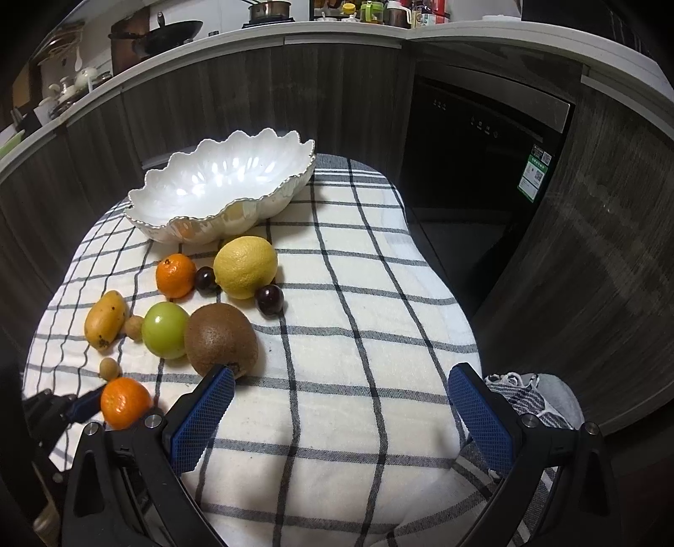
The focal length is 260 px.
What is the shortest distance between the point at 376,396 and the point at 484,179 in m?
0.461

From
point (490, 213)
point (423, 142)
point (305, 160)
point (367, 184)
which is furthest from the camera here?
point (423, 142)

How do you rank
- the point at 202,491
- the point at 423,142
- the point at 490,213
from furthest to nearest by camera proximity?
the point at 423,142, the point at 490,213, the point at 202,491

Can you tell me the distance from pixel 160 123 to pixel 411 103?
85.5 cm

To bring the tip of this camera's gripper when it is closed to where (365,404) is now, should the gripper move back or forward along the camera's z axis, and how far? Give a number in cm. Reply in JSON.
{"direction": "forward", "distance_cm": 4.9}

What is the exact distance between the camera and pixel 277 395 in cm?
18.0

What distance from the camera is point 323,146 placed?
0.798 meters

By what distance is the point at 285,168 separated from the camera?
0.368m

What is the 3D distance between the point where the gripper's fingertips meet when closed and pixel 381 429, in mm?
78

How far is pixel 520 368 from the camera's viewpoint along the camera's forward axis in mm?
372

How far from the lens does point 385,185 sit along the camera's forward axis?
1.267 ft

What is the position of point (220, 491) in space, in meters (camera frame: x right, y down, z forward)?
(-0.085, 0.142, 0.126)

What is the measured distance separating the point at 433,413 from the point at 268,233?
0.262 m

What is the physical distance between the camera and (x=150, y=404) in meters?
0.140

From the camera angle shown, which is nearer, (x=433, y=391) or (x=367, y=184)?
(x=433, y=391)

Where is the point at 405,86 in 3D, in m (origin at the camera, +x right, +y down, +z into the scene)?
(0.208, -0.658, 0.630)

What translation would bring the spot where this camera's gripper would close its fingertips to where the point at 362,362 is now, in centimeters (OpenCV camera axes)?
(1.6, 2.1, 7.1)

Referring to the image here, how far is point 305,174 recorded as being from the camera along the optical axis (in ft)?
0.943

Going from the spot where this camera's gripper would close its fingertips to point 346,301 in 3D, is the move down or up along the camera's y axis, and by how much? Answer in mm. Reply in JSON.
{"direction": "up", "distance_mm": 25}

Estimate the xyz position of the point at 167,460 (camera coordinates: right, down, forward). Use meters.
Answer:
(-0.047, 0.046, 0.047)

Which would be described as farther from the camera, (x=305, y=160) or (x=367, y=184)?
(x=367, y=184)

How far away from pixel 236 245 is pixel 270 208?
0.257 ft

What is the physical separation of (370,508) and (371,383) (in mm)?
96

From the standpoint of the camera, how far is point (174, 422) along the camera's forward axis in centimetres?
6.2

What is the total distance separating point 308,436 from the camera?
0.526 feet

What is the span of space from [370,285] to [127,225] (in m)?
0.421
